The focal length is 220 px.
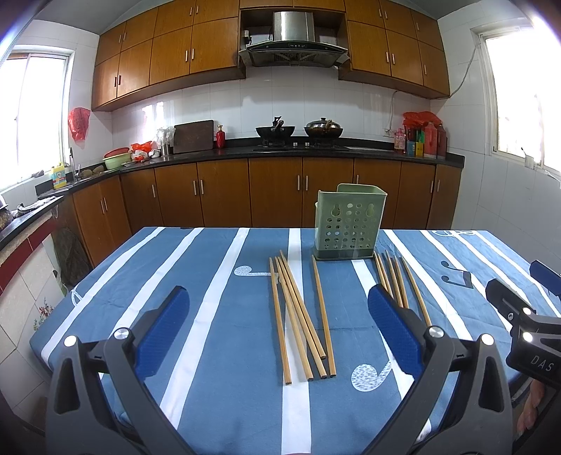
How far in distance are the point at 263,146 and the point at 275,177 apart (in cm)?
34.6

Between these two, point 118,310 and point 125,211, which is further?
point 125,211

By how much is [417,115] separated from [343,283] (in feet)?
7.297

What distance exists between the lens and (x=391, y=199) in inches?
61.99

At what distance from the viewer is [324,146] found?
1632 millimetres

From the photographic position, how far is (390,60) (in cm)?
125.9

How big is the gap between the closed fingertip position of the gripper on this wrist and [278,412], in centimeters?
15.6

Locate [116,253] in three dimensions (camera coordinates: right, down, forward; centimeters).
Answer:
(-42.1, 6.5, 43.9)

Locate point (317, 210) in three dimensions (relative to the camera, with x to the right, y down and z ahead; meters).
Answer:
(0.072, -0.036, 0.413)

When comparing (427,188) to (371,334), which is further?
(427,188)

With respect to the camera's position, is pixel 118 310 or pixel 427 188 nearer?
pixel 118 310

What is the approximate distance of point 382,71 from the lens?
131.6cm

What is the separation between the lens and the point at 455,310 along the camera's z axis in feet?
0.843

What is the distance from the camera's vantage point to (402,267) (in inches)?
15.51

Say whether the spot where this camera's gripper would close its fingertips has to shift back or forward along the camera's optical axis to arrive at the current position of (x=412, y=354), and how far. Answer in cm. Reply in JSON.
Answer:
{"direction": "back", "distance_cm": 7.0}

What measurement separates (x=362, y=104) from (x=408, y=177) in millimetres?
889

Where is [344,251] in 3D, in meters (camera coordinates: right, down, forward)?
(0.132, 0.047, 0.425)

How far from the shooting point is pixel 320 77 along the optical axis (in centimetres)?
167.3

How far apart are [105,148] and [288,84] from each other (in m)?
2.106

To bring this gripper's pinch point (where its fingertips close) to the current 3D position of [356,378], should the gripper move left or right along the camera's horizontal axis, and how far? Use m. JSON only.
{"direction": "right", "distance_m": 0.089}

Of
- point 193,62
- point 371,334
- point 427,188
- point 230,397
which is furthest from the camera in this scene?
point 427,188

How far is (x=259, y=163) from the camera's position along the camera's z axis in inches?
57.52

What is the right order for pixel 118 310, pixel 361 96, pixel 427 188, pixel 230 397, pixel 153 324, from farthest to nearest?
pixel 361 96 > pixel 427 188 > pixel 118 310 > pixel 230 397 > pixel 153 324

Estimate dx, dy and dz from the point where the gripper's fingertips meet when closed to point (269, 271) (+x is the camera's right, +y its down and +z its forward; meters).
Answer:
(-0.020, 0.047, 0.272)

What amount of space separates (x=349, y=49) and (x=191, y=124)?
1599 mm

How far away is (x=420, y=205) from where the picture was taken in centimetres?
159.1

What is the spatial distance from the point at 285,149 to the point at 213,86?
108.9 cm
